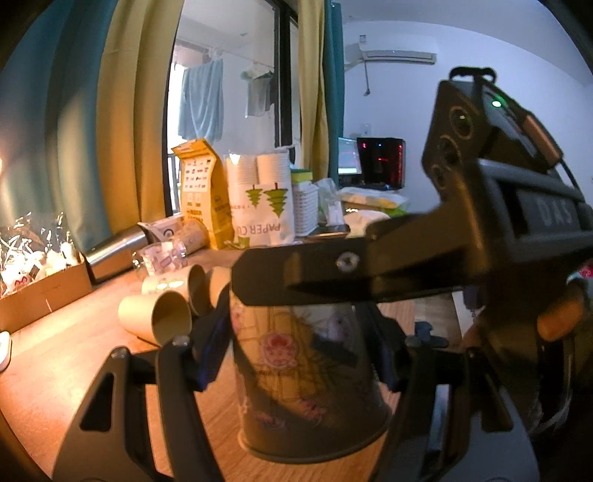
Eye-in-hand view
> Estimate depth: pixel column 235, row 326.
Roughly 8.7 cm.
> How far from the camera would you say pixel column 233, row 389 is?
About 17.4 cm.
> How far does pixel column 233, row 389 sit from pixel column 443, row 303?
Looks like 158.8 cm.
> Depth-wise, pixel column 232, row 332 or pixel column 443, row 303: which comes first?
Pixel column 232, row 332, by the look of it.
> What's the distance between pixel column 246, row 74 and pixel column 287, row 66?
approx 82.0 cm
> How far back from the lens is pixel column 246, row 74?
It's roughly 164.6 cm from the lens.
